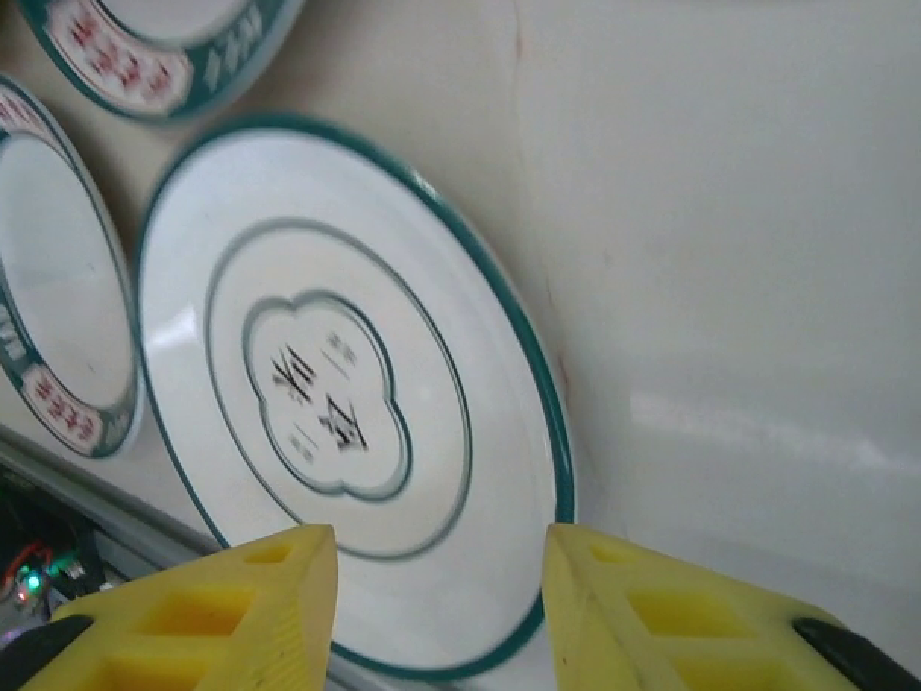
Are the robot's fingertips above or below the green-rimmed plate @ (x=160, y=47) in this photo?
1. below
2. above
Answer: 1. below
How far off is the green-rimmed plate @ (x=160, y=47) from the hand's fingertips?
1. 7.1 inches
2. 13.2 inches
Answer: 1. 7.1 inches
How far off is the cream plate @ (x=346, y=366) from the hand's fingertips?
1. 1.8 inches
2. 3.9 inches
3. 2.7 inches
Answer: 2. 3.9 inches
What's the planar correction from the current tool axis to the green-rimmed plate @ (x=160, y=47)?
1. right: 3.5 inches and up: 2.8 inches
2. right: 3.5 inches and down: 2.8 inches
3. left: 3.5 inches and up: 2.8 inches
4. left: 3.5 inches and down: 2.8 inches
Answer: 3. left: 3.5 inches and up: 2.8 inches
